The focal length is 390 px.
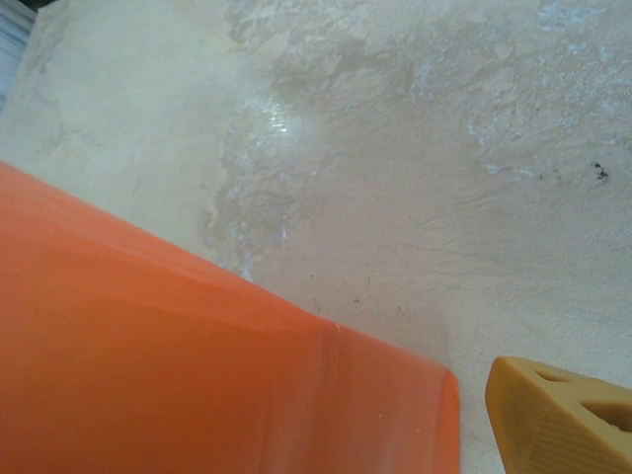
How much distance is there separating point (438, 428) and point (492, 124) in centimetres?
16.3

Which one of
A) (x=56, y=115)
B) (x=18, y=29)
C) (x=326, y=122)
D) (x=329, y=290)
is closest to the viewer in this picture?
(x=329, y=290)

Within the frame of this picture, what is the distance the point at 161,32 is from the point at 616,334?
0.478 metres

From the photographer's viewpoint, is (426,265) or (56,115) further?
(56,115)

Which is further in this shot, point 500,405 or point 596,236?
point 596,236

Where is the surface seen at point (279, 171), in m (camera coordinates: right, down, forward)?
(-0.025, -0.047, 0.288)

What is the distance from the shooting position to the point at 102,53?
48.2 centimetres

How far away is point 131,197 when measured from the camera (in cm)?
36.9

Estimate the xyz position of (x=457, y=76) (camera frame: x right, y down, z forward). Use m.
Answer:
(0.089, -0.097, 0.238)

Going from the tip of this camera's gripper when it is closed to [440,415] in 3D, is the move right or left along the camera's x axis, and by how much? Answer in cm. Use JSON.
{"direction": "right", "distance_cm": 5.8}

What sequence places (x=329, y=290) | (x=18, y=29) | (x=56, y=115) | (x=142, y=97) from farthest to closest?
(x=18, y=29) → (x=56, y=115) → (x=142, y=97) → (x=329, y=290)

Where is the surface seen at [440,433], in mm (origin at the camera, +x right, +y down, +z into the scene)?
(58, 91, 177)

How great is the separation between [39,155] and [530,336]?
1.857ft

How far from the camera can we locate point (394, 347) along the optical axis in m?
0.213

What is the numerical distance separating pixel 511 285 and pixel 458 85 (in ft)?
0.409

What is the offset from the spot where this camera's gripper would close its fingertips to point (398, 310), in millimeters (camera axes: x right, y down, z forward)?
(47, 9, 124)

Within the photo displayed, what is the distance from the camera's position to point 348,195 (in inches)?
10.01

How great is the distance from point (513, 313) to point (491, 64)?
14.6cm

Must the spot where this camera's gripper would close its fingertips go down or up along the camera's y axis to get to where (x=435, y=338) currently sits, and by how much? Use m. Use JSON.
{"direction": "down", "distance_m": 0.021}

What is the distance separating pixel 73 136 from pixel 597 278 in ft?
1.714

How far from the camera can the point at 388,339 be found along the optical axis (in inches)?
8.51

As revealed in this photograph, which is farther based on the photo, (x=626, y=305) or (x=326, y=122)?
(x=326, y=122)

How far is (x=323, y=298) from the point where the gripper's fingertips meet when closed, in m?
0.149

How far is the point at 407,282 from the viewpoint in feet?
0.721

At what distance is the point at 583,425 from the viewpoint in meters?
0.062

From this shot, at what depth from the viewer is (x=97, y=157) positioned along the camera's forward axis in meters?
0.420

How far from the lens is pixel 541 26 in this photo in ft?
0.726
